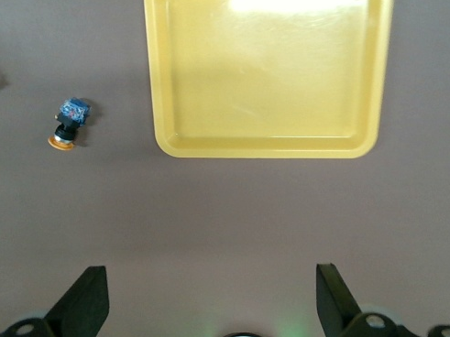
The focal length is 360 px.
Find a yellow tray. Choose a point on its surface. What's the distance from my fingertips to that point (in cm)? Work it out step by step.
Where the fingertips would meet: at (212, 271), depth: about 16.4 cm
Yellow tray: at (267, 58), depth: about 52.1 cm
Ahead = object depth - fingertip depth = 52.1 - 16.4 = 35.7 cm
Right of the fingertips: about 5.7 cm
Down from the fingertips: about -18.4 cm
Straight-line distance = sqrt(ahead^2 + right^2 + down^2) = sqrt(35.7^2 + 5.7^2 + (-18.4)^2) = 40.6 cm
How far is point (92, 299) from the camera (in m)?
0.133
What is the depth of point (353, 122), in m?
0.545
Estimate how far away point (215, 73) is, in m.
0.533
